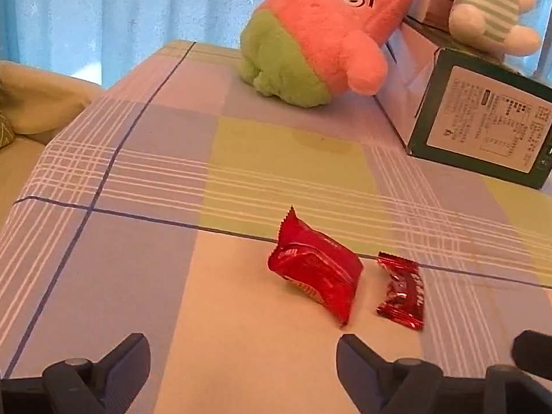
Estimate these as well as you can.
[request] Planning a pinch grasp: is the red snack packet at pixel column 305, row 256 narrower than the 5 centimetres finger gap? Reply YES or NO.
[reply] YES
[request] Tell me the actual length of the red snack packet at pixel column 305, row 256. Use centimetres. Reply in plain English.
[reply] It measures roughly 5.7 centimetres.
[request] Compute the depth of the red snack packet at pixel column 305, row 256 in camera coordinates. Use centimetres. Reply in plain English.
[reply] Looks like 24.4 centimetres.
